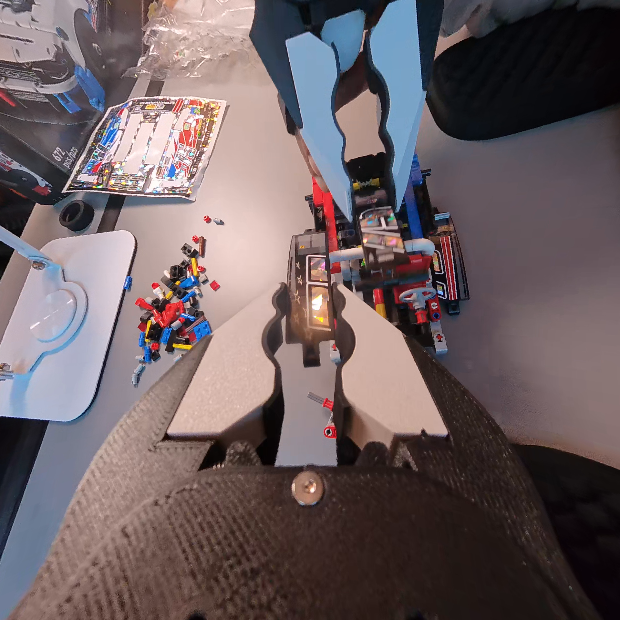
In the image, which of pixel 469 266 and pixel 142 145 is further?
pixel 142 145

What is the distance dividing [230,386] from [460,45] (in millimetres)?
402

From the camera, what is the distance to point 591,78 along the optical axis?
226mm

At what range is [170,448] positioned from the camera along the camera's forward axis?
6.0 cm

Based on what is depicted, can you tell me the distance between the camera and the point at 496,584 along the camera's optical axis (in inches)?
1.55

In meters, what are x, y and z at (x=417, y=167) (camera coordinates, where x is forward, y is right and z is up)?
(0.206, 0.085, 0.113)

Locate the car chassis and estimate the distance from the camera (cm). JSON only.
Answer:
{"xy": [386, 261], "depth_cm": 15.4}

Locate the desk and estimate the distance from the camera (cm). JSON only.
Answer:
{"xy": [255, 208], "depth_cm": 29.9}

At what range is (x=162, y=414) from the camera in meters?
0.067

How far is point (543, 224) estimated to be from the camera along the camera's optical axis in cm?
21.9

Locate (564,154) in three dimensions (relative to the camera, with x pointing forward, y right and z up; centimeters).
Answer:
(23.2, 22.7, 13.8)

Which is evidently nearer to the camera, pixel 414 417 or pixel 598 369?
pixel 414 417

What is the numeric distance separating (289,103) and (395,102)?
6.0 cm

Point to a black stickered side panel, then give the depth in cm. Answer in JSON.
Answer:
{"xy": [312, 295], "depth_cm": 13.2}

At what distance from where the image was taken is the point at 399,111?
0.148 metres

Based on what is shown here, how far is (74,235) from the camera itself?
1.179ft

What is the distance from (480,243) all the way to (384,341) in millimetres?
193

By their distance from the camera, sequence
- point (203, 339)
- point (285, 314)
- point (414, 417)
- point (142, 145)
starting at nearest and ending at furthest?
point (414, 417) → point (203, 339) → point (285, 314) → point (142, 145)

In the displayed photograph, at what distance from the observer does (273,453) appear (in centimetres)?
21.3

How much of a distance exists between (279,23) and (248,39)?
1.048ft
